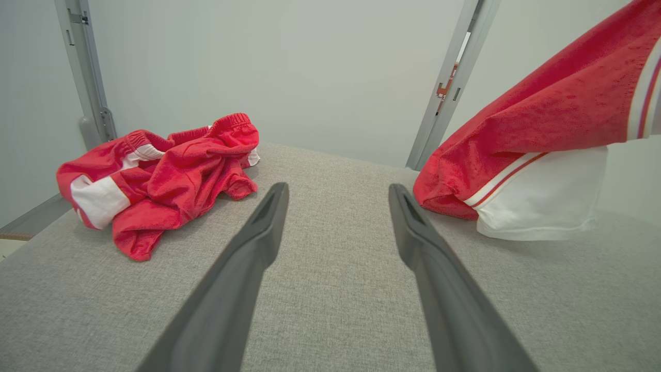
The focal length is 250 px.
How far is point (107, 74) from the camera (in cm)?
72.4
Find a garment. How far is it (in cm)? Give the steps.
Pixel: (147, 181)
Endpoints: (85, 225), (249, 120)
Apparent size = sqrt((249 - 85)^2 + (225 - 120)^2) = 195 px
Physical size ≈ 20.6 cm
Distance from the camera = focal length * physical size / apparent size = 250 * 20.6 / 195 = 26.4 cm
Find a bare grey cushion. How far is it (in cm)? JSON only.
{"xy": [90, 303], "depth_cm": 18.1}
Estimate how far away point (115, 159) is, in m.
0.237
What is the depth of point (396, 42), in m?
0.635
